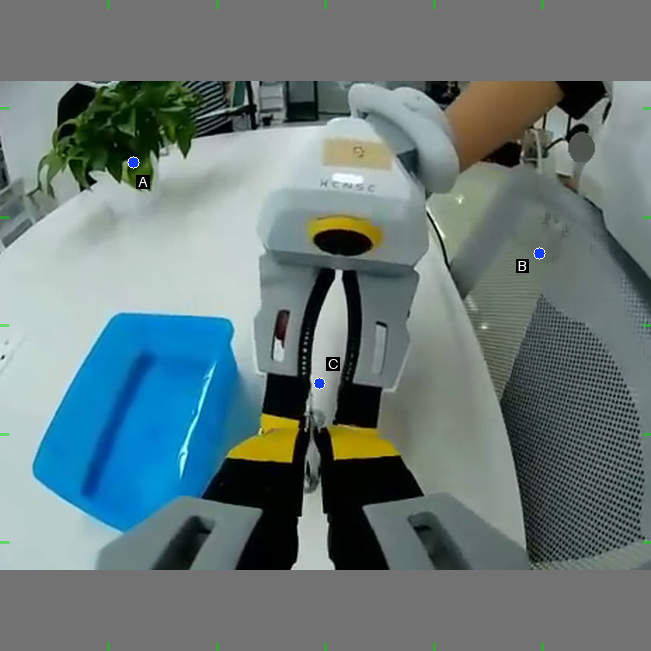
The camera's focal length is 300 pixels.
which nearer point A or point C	point C
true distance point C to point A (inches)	21.2
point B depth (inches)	9.9
